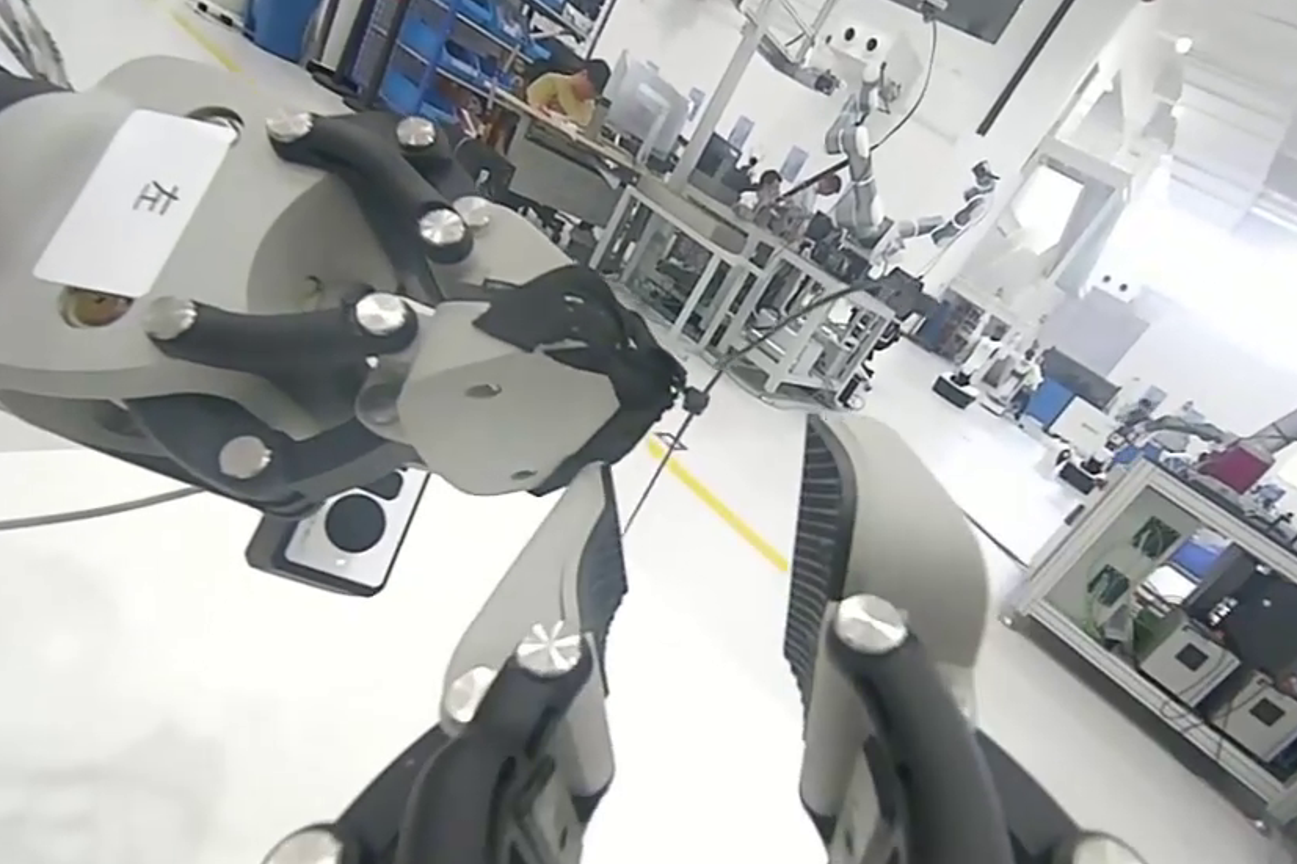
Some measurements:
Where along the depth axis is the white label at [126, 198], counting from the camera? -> Approx. 12.5cm
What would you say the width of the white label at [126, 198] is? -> Approx. 1.9cm
